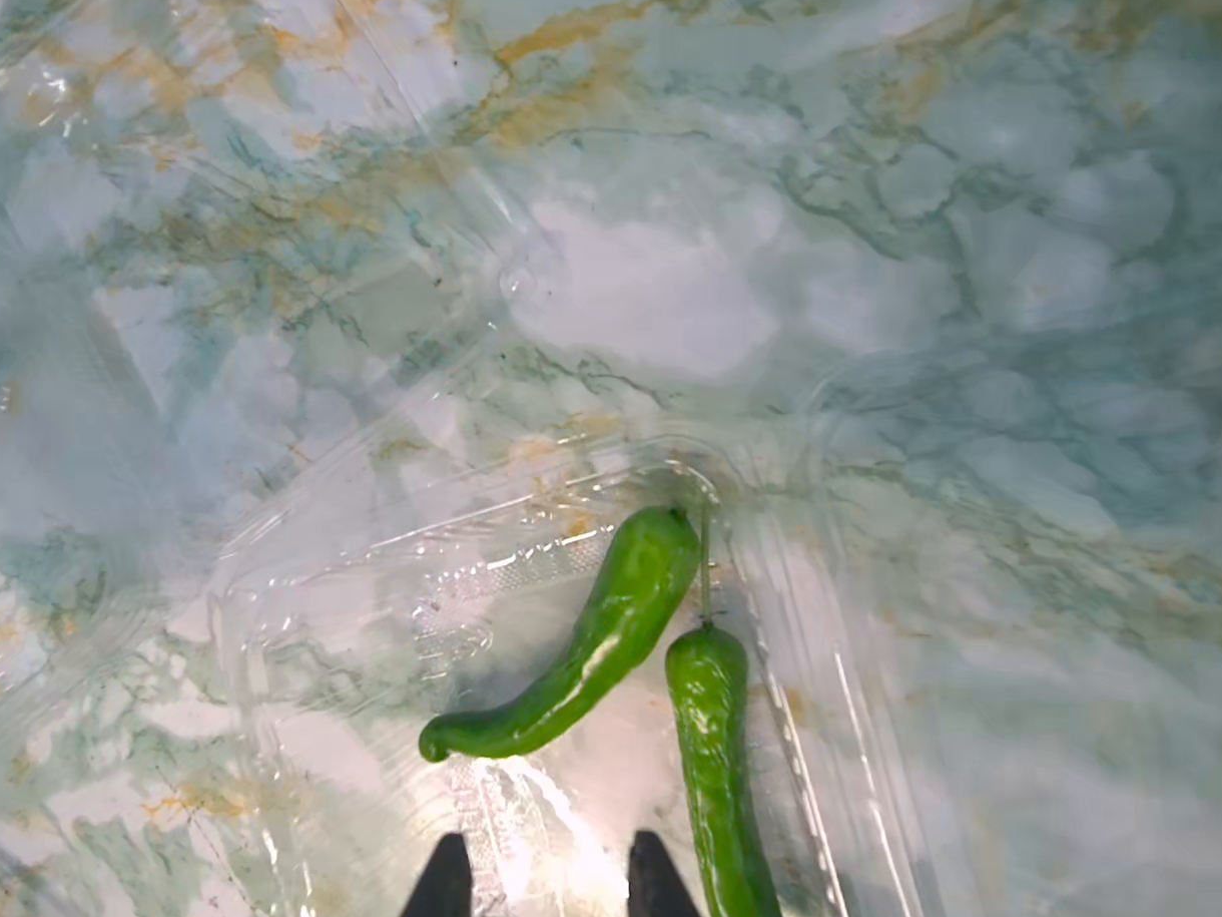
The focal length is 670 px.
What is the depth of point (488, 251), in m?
0.198
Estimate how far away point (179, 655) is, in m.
0.239
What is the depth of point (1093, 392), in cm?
15.1
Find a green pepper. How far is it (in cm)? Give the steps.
Position in the image: (648, 565)
Edge pixels: (474, 755), (692, 530)
Apparent size = sqrt((692 - 474)^2 + (755 - 530)^2) = 313 px
Real size ≈ 8.5 cm
Distance = focal length * real size / apparent size = 670 * 8.5 / 313 = 18.2 cm
